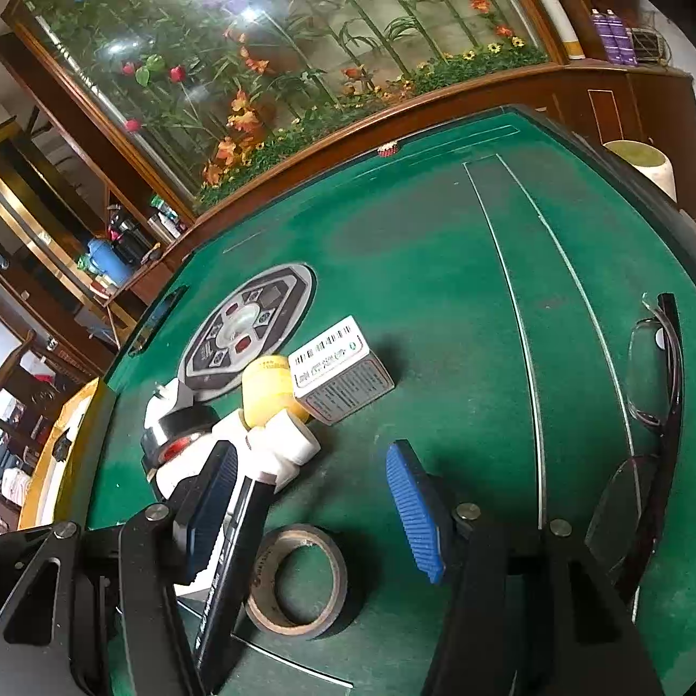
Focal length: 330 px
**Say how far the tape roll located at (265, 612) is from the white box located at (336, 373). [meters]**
0.124 m.

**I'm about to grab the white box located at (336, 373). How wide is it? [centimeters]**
4.6 cm.

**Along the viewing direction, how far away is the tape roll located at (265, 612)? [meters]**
0.118 m.

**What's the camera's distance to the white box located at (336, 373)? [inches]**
6.5 in.

